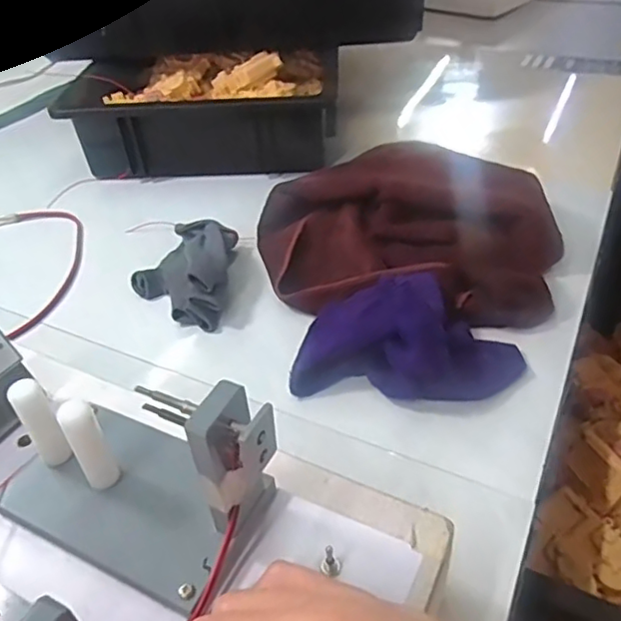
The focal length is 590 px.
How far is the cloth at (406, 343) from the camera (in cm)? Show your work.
Edges: (293, 361), (525, 361)
Actual size ≈ 16.7 cm
Size in pixels = 525 - 293 = 232 px
Distance = focal length × actual size / size in pixels = 590 × 16.7 / 232 = 42.5 cm
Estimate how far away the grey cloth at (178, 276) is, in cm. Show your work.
Edges: (211, 219), (175, 322)
Actual size ≈ 9.4 cm
Size in pixels = √((211 - 175)² + (322 - 219)²) = 109 px
Distance = focal length × actual size / size in pixels = 590 × 9.4 / 109 = 50.9 cm
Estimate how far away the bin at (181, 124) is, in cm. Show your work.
Edges: (49, 115), (336, 99)
Actual size ≈ 35.2 cm
Size in pixels = √((336 - 49)² + (115 - 99)²) = 287 px
Distance = focal length × actual size / size in pixels = 590 × 35.2 / 287 = 72.4 cm
